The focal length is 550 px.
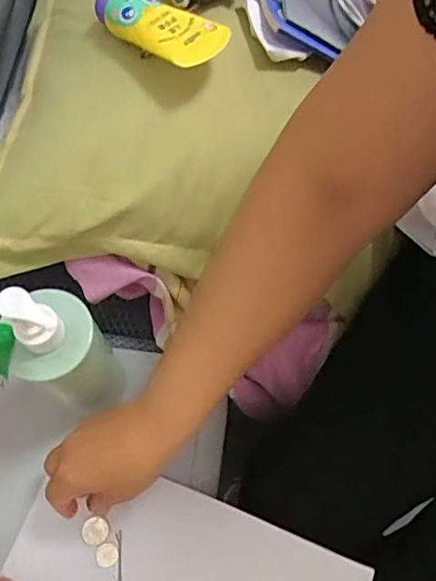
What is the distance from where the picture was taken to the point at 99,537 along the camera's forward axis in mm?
464

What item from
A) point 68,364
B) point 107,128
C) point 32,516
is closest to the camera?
point 68,364

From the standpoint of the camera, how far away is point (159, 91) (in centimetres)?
43.3

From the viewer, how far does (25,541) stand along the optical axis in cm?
46.2

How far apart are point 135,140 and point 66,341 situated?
0.523ft

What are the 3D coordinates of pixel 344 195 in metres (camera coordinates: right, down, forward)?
(0.072, -0.054, 0.315)

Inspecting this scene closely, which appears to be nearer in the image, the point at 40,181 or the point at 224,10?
the point at 40,181

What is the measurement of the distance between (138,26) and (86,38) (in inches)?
2.76

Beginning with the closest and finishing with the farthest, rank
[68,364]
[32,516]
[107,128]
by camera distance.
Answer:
1. [68,364]
2. [107,128]
3. [32,516]

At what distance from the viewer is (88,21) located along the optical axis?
0.470m

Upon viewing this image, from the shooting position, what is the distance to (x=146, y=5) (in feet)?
1.386

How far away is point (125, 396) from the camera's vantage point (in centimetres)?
52.7

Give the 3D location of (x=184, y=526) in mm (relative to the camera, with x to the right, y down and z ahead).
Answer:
(-29, 209, 476)

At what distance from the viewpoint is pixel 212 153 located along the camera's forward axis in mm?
440

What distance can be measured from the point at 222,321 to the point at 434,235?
0.733 feet

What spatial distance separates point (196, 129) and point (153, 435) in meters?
0.235

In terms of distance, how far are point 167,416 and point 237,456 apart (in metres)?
0.171

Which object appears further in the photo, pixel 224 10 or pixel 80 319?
pixel 224 10

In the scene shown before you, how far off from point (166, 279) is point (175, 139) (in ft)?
0.391

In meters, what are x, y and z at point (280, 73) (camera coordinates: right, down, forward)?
(0.052, -0.178, 0.459)

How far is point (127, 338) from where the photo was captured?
0.542m

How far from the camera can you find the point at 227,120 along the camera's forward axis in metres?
0.440

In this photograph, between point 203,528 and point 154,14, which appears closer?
point 154,14
